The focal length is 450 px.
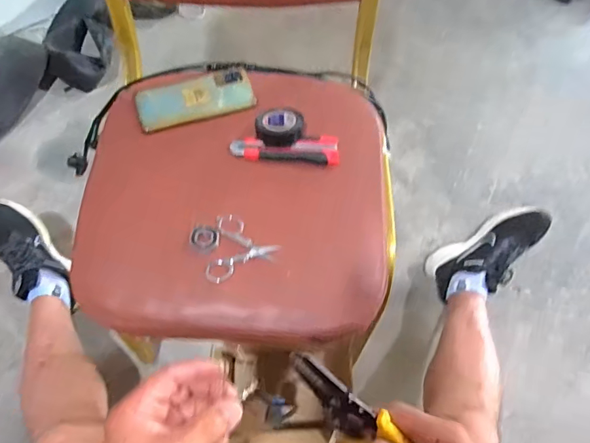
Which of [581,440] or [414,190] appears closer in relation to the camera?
[581,440]

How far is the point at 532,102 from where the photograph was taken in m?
1.184

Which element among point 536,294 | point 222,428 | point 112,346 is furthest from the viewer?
point 536,294

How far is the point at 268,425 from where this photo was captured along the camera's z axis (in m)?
0.779

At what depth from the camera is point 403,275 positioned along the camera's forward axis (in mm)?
980

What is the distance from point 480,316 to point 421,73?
71.1 centimetres

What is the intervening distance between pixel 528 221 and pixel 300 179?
1.701ft

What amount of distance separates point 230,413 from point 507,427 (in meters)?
0.753

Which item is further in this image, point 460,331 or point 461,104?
point 461,104

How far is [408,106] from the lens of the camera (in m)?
1.180

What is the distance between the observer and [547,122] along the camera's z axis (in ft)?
3.808

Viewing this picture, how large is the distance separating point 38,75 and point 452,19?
44.19 inches

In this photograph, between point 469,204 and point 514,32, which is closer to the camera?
point 469,204

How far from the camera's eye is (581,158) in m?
1.127

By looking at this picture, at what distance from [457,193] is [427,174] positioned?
0.086 m

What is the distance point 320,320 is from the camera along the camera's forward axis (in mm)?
494

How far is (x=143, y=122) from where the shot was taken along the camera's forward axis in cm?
59.4

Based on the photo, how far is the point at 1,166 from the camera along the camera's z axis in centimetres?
107.9

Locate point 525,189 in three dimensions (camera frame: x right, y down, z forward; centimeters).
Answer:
(55.5, -7.8, 108.8)

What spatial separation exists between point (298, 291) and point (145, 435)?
0.810ft

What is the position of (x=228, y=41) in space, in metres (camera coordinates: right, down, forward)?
(-0.191, -0.517, 1.278)

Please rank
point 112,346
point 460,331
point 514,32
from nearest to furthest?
point 460,331, point 112,346, point 514,32

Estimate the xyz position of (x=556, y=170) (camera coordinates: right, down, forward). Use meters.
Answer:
(0.644, -0.125, 1.115)
